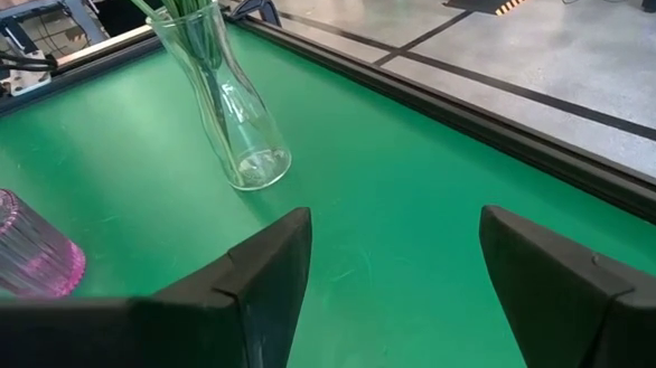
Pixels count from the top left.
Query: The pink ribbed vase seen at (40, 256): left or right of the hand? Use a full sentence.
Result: To grasp the pink ribbed vase seen at (40, 256), the jaws have to slide left.
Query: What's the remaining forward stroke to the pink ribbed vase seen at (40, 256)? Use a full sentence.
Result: Ignoring sideways offset, the pink ribbed vase seen at (40, 256) is ahead of the fingertips along the approach axis by 0.109 meters.
